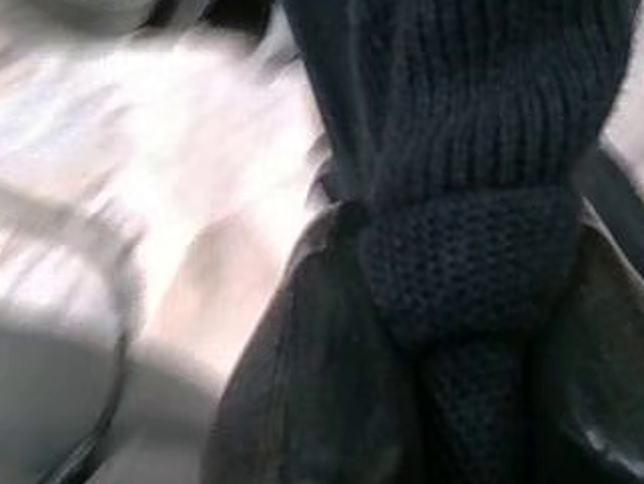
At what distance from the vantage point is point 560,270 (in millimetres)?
61

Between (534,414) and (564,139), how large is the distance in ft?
0.07

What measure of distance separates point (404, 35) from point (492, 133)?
11 mm

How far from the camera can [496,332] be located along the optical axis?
0.06m

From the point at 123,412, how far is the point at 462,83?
1.129 ft

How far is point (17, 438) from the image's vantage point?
340 millimetres

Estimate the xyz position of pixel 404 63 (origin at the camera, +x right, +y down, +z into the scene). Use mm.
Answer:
(7, -14, 66)

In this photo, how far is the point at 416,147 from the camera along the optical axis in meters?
0.07

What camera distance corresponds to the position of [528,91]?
62 millimetres

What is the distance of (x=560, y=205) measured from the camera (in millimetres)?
62

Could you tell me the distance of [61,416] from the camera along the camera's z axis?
0.35 metres

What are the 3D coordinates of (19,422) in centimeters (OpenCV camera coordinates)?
(-12.4, 7.5, 34.0)

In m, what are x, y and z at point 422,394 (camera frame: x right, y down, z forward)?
(0.008, 0.012, 0.062)

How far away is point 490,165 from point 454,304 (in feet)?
0.04

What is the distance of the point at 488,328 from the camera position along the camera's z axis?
0.06 m

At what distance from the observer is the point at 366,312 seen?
0.06 meters
